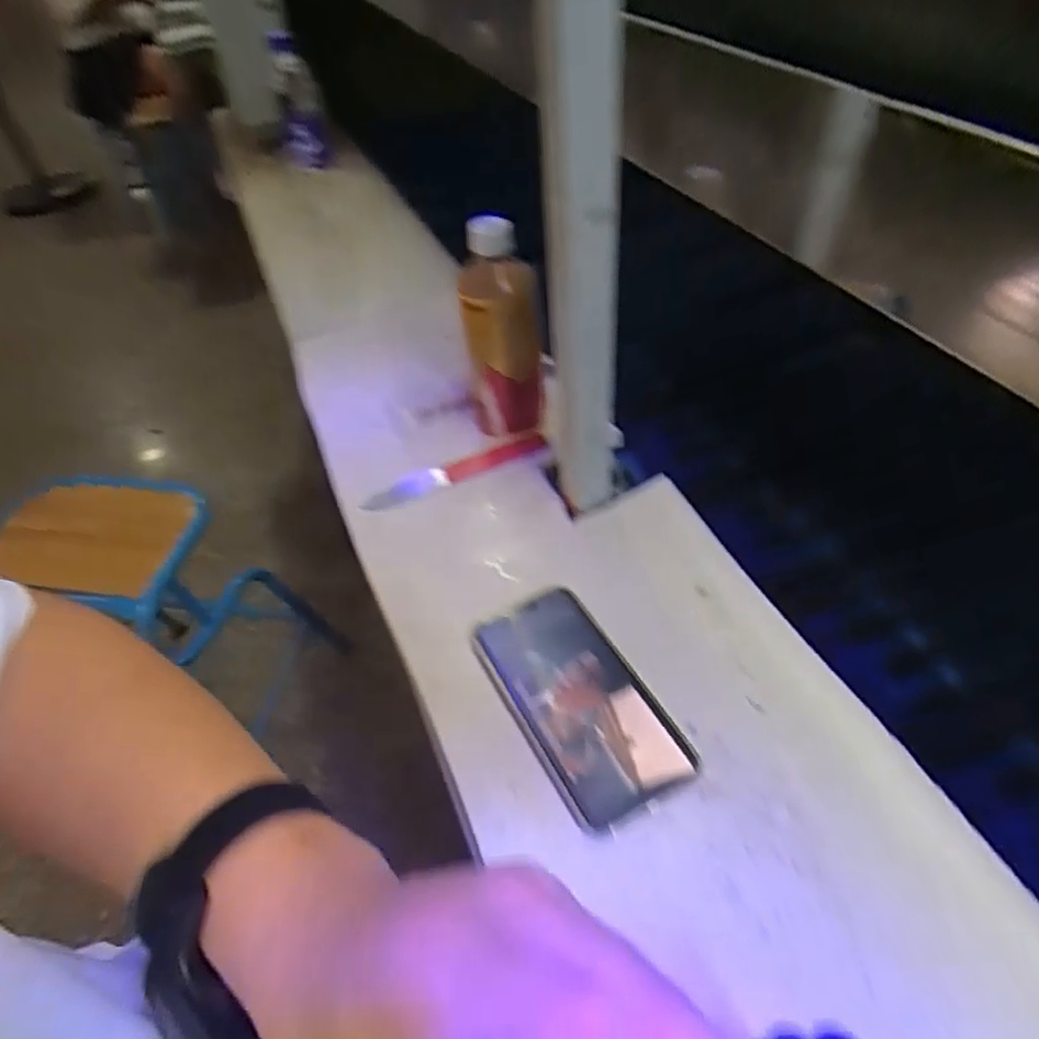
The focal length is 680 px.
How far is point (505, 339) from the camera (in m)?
0.559
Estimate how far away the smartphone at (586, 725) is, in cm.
44.1
